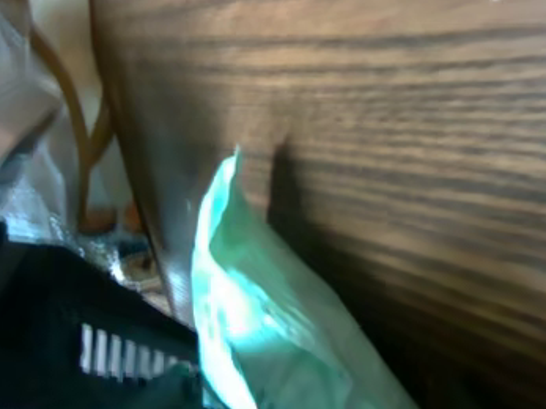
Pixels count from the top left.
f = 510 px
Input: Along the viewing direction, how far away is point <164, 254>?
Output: About 208 mm from the camera.
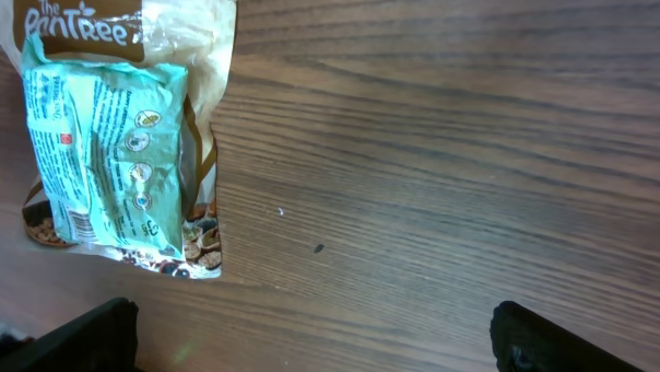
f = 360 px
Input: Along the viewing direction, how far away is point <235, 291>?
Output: About 283 mm from the camera.
